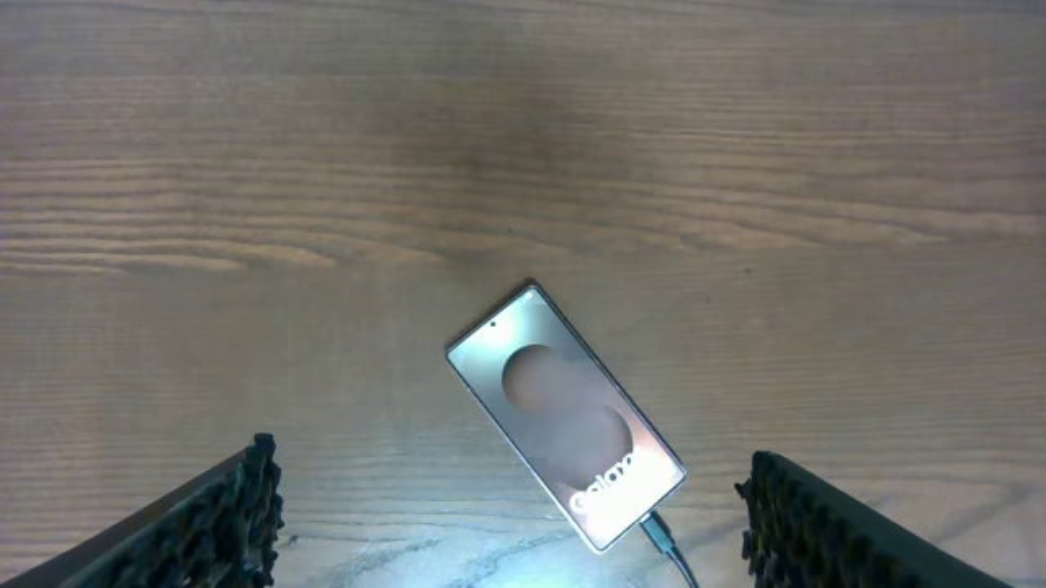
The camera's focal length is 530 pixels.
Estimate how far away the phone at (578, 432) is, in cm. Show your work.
Actual size ≈ 16.2 cm
Opposite edges: (488, 318), (644, 515)
Size in the image = √((644 - 488)² + (515 - 318)²) = 251 px
Distance = focal length · actual size / size in the image = 530 · 16.2 / 251 = 34.2 cm
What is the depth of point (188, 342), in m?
0.346
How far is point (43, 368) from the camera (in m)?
0.337
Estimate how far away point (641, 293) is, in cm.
37.3
